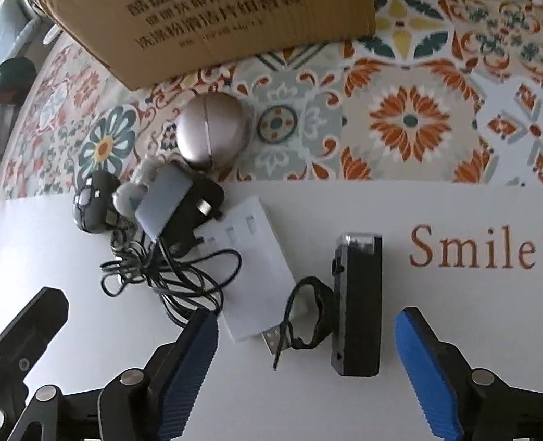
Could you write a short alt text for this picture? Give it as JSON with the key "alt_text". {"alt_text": "A robot gripper over a patterned surface with a black bar, a pile of small gadgets and tangled dark cords"}
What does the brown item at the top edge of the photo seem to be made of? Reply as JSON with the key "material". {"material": "cardboard"}
distance camera the black bar at (356, 305) 14.4 cm
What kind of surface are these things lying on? A white surface with a floral pattern
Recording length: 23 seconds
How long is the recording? The recording is 23 seconds long.
